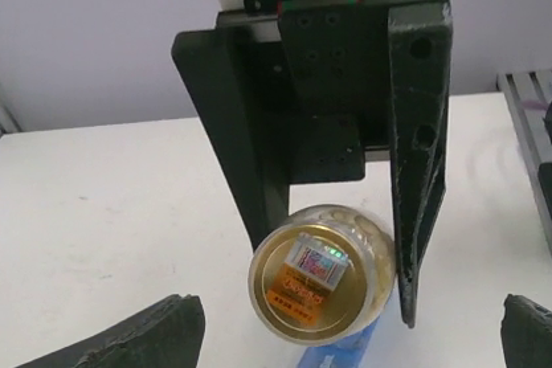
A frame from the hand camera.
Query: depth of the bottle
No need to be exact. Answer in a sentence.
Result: Its depth is about 16 centimetres.
